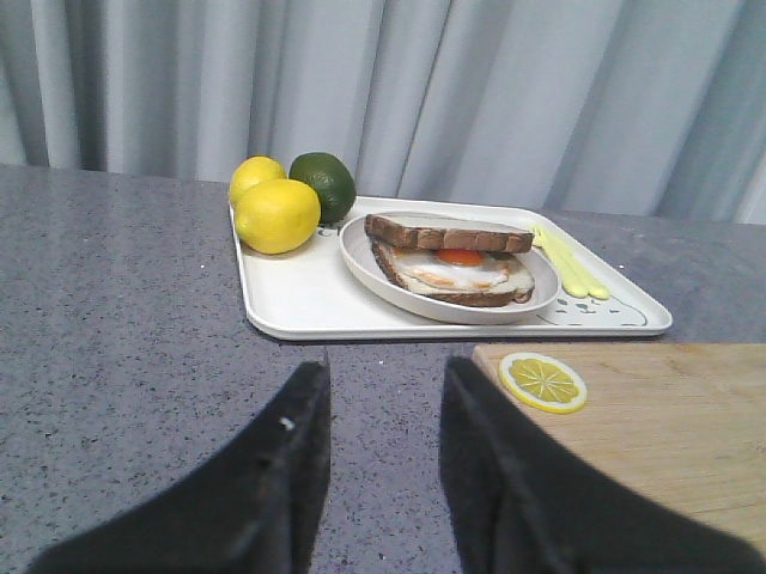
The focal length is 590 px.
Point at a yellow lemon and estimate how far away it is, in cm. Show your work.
Location: (278, 214)
Edge pixels: (235, 217), (318, 217)
Apparent size = 318 - 235 = 83 px
Actual size ~ 7.4 cm
Distance from the camera = focal length * actual size / apparent size = 590 * 7.4 / 83 = 52.6 cm
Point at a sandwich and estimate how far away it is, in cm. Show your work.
Location: (450, 260)
Edge pixels: (371, 249), (528, 271)
Apparent size = sqrt((528 - 371)**2 + (271 - 249)**2) = 159 px
Actual size ~ 14.5 cm
Distance from the camera = focal length * actual size / apparent size = 590 * 14.5 / 159 = 53.8 cm
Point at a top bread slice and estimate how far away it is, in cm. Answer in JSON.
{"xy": [402, 230], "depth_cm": 48.1}
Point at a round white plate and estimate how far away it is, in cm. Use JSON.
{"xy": [354, 242], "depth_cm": 55.4}
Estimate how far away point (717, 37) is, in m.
0.769
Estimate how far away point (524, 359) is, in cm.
41.2
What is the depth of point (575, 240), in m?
0.663
